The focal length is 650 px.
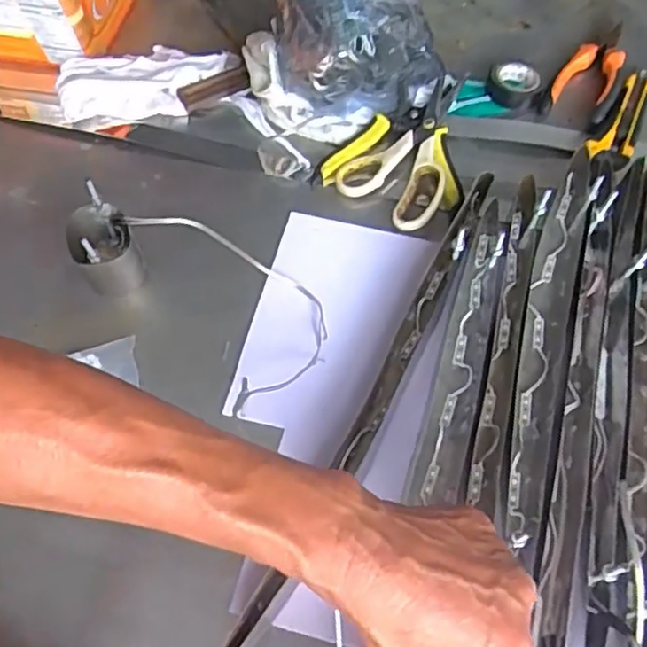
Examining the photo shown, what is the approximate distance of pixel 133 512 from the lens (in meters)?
0.278

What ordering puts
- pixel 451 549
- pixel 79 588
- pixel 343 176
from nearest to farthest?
pixel 451 549 < pixel 79 588 < pixel 343 176

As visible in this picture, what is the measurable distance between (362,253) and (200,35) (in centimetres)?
35.7

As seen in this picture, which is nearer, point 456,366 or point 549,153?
point 456,366

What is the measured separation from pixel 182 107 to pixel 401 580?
53.3 centimetres

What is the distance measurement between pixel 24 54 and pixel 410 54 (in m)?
0.416

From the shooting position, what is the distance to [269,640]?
448 millimetres

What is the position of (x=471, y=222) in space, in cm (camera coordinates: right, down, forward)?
(13.0, -8.8, 56.6)

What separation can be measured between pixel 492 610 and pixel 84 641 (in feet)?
1.011

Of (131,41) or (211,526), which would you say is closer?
(211,526)

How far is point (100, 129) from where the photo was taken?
2.164 feet

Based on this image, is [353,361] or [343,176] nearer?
[353,361]

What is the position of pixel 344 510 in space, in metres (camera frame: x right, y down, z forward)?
(0.009, 0.085, 0.293)

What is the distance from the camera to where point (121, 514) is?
279 mm

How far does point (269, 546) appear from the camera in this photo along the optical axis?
277 mm

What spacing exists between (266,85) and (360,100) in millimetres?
98

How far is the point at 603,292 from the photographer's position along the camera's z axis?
0.536 metres

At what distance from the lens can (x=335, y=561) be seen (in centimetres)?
28.2

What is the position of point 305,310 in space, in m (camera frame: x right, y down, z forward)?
(-0.015, -0.011, 0.546)

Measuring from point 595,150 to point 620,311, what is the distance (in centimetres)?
16.0

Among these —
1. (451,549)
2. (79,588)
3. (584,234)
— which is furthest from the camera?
(584,234)

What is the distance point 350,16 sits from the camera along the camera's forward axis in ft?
1.847

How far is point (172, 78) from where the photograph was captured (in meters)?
0.655
